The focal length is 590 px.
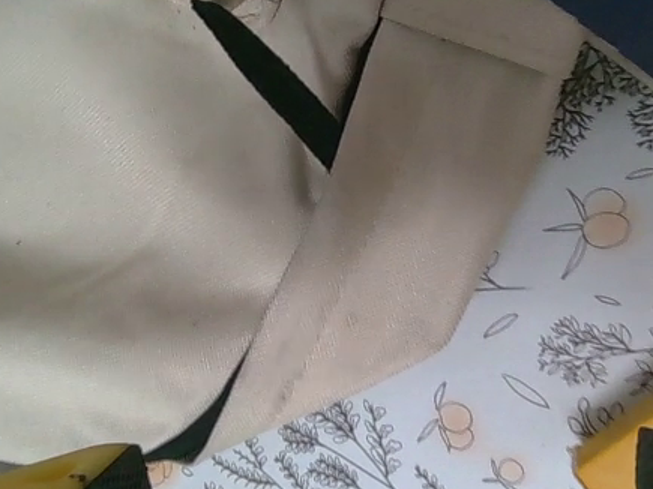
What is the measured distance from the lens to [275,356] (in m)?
0.150

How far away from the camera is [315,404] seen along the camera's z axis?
15.6 centimetres

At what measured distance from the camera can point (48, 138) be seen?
0.195m

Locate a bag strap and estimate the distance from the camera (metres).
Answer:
(401, 230), 0.143 metres

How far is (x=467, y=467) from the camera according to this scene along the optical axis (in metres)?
0.161

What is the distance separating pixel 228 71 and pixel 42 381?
105 mm

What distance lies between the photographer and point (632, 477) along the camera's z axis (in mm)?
127

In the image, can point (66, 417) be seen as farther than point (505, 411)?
Yes

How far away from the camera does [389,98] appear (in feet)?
0.446

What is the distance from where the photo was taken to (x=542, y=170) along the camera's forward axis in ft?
0.481

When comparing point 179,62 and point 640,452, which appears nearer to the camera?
point 640,452

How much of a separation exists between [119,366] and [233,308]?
0.126 feet

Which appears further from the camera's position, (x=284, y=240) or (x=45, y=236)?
(x=45, y=236)

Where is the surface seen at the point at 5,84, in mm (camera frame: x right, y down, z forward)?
(-104, -52, 202)

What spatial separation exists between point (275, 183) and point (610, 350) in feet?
0.322

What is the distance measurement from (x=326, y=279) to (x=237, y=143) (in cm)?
4.9

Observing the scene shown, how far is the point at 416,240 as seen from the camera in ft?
0.472

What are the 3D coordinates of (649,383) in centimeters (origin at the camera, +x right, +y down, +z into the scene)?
(8.0, 3.4, 13.7)
